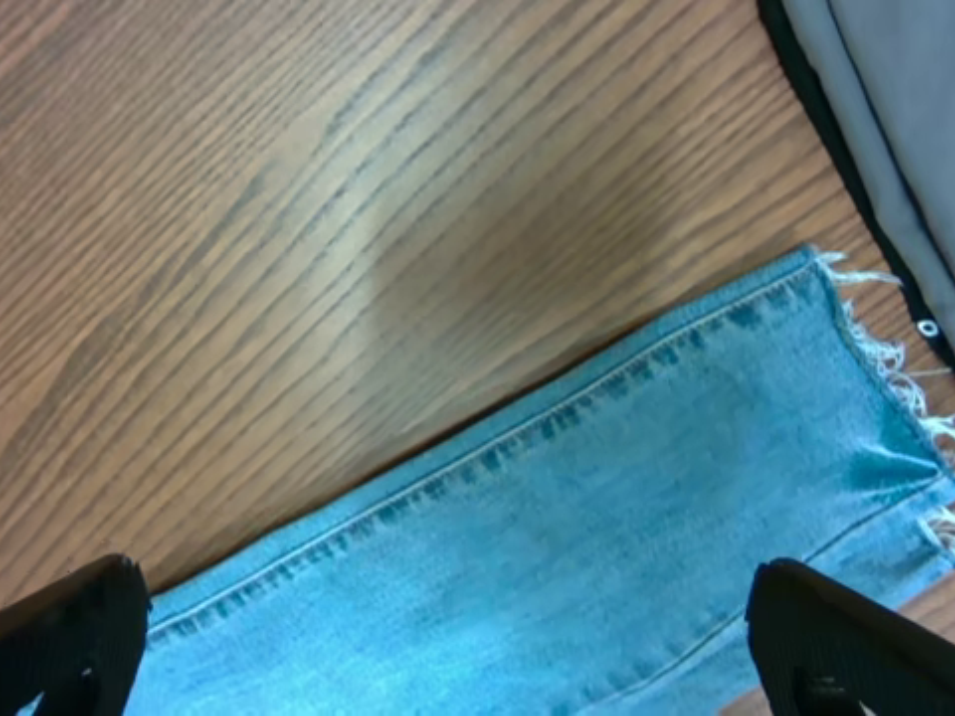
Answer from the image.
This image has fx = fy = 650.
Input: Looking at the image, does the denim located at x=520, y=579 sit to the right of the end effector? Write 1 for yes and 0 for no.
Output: 1
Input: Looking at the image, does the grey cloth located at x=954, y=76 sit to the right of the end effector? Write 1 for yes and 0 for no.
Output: 1
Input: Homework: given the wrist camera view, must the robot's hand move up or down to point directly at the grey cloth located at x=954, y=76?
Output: up
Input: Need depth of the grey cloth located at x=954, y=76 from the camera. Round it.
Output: 23 cm
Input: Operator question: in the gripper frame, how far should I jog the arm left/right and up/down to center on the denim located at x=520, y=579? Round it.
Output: right by 3 cm / down by 15 cm
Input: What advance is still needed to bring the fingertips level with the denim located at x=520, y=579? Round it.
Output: 16 cm
